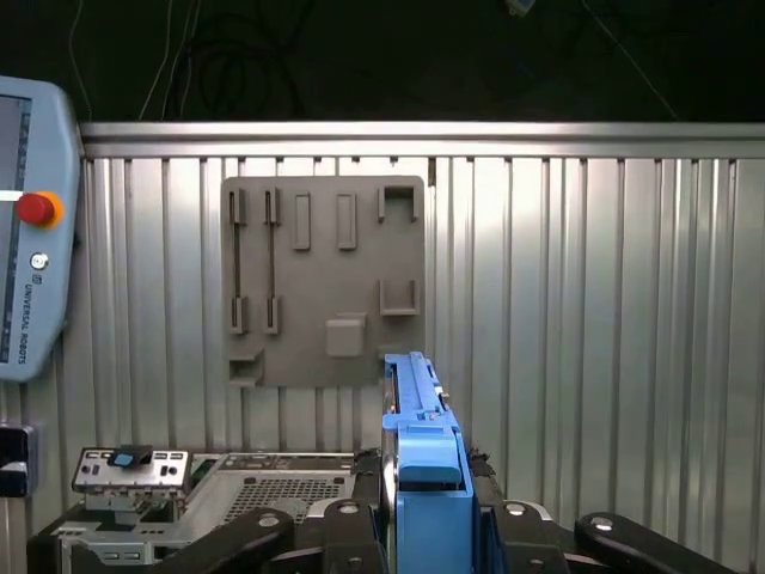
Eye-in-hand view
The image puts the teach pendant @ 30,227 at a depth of 454 millimetres.
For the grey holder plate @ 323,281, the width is 208 millimetres.
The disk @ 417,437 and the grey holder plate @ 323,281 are 360 millimetres apart.
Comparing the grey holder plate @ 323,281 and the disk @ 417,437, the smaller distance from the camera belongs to the disk.
